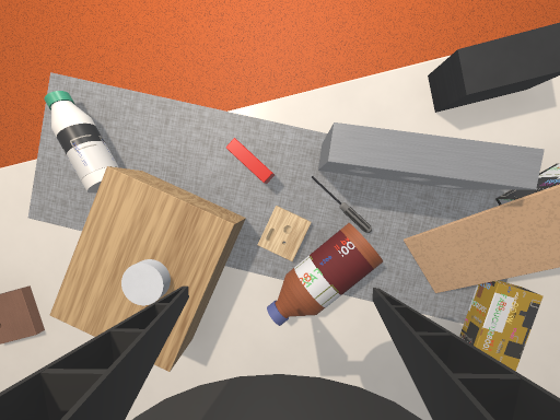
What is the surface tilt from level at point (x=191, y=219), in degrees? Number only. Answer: 0
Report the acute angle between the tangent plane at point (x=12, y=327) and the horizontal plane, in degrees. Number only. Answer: 0
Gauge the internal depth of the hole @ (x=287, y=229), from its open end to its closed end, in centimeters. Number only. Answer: 1.0
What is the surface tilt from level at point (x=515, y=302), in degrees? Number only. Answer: 0
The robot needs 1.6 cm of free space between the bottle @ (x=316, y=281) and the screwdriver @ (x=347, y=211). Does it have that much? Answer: No.
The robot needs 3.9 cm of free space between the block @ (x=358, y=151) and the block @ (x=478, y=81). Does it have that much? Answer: Yes.
